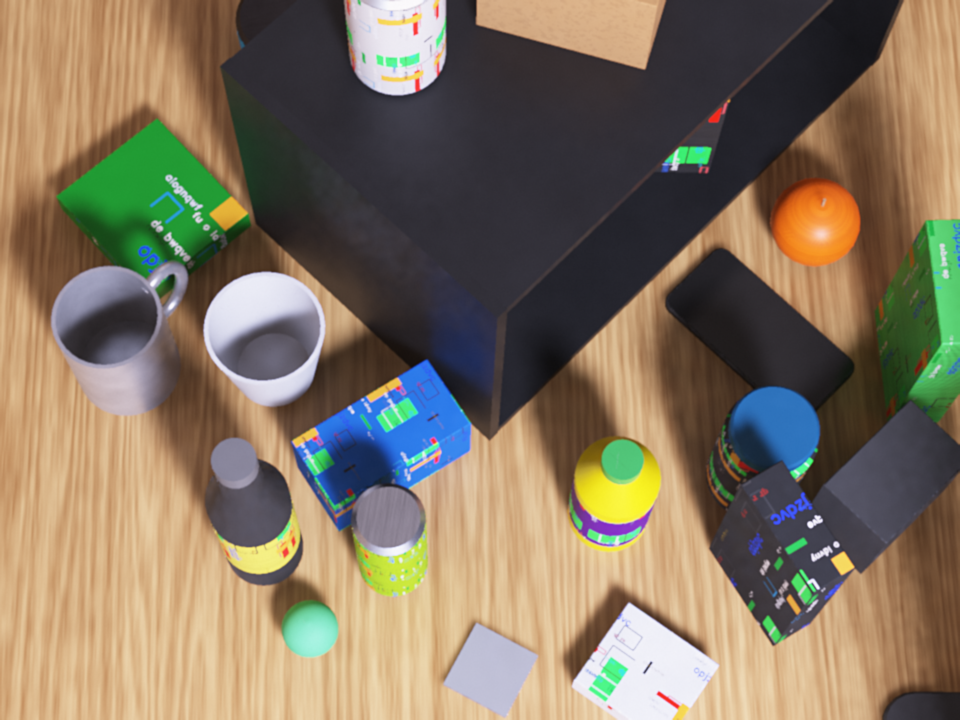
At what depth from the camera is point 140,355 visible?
144.1 cm

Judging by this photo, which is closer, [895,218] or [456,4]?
[456,4]

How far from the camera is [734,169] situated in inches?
63.42

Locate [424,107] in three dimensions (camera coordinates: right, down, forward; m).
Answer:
(-0.038, -0.173, 1.339)

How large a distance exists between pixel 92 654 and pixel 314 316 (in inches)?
12.03

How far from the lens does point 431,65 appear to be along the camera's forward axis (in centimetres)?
131.9

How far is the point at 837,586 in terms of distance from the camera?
1364 millimetres

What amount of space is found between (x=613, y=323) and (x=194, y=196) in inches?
13.92

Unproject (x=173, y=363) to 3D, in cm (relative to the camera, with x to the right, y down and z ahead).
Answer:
(-23.9, 0.3, 152.1)

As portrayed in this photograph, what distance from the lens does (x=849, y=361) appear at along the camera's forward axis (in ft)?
5.105

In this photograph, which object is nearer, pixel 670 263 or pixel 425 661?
pixel 425 661

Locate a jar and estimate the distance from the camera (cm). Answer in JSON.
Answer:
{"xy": [762, 440], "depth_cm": 140.6}

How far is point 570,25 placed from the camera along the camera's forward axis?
132.6cm

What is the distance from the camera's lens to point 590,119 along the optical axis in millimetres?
1338

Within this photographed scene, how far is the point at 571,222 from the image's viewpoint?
1312 millimetres

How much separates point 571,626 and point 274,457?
0.875 ft

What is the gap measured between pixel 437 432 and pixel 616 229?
24.9 cm
